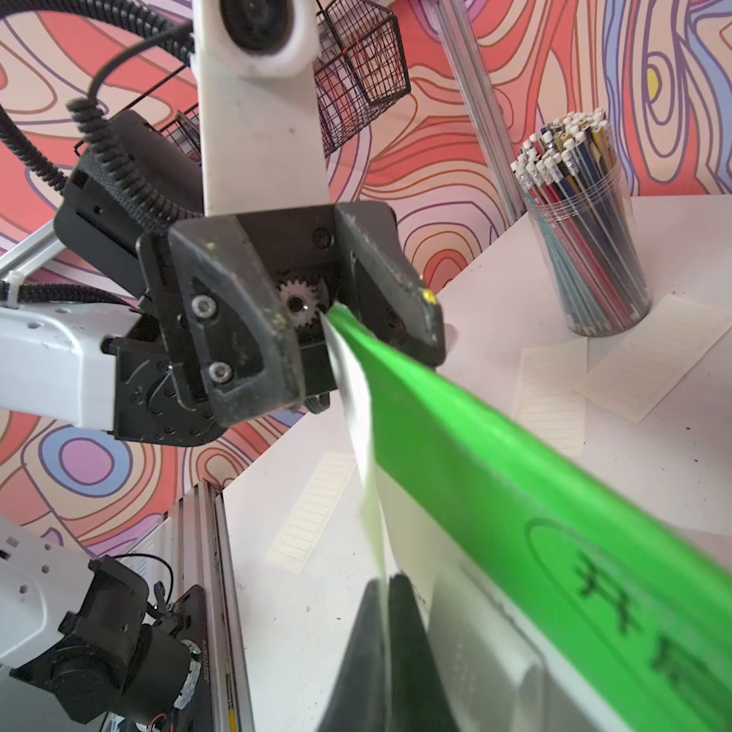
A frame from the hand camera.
Query: How long does the lined slip @ x=666, y=344 measure from end to end? No need to be exact.
Result: About 139 millimeters.
